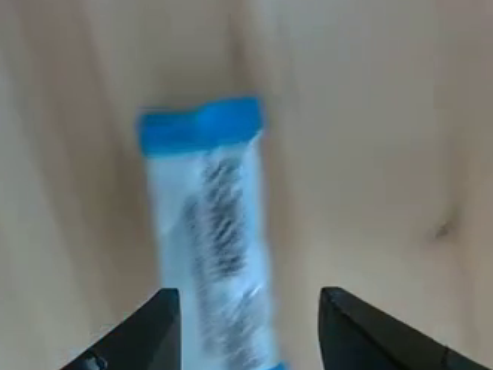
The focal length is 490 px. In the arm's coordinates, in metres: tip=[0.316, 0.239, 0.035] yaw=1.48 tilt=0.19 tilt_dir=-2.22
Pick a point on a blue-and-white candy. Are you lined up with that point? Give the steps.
Blue-and-white candy: at (212, 302)
Spot straight below the gripper: (271, 274)
Error right in the picture ≈ -0.015 m
Error up in the picture ≈ -0.007 m
Picture right, in the arm's axes = (cos(yaw), sin(yaw)) = (cos(1.48), sin(1.48)) = (0.091, 0.996)
Picture up, in the arm's axes = (-sin(yaw), cos(yaw)) = (-0.996, 0.091)
Move = error right × picture right + error up × picture up = -0.015 × (0.091, 0.996) + (-0.007) × (-0.996, 0.091) = (0.006, -0.016) m
New position = tip + move = (0.316, 0.239) + (0.006, -0.016) = (0.322, 0.223) m
Length of the move = √(0.006² + (-0.016)²) = 0.017 m
Lined up (within 0.02 m)? 0.017 < 0.02, so yes
